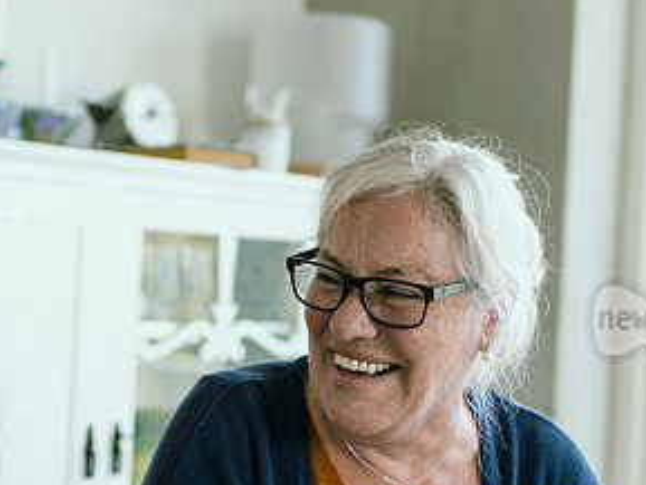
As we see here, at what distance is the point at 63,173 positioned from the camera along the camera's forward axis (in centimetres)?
287

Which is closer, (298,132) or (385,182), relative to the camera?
(385,182)

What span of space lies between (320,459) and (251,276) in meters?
1.72

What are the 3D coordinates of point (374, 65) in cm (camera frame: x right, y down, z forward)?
(12, -43, 375)

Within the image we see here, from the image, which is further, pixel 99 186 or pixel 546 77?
pixel 546 77

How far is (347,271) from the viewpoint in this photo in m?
1.67

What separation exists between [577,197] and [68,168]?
1.29 m

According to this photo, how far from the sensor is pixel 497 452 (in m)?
1.77

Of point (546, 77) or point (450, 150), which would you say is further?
point (546, 77)

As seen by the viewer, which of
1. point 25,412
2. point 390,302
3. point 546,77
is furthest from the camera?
point 546,77

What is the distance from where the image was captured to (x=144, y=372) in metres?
3.09

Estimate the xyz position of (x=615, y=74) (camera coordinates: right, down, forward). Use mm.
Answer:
(691, -396, 3706)

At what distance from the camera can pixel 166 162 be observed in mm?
3086

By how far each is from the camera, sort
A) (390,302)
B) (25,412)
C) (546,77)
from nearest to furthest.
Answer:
(390,302) → (25,412) → (546,77)

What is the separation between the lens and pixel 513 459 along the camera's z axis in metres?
1.76

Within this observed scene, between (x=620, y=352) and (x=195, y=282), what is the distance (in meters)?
1.10

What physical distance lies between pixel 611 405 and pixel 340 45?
42.6 inches

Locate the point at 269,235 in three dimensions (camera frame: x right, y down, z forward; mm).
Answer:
(-120, -14, 3370)

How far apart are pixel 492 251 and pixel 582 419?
2.00 m

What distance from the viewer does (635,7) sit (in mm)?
3743

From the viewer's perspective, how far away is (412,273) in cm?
167

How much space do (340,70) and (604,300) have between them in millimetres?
837

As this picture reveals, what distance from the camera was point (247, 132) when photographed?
11.6 feet
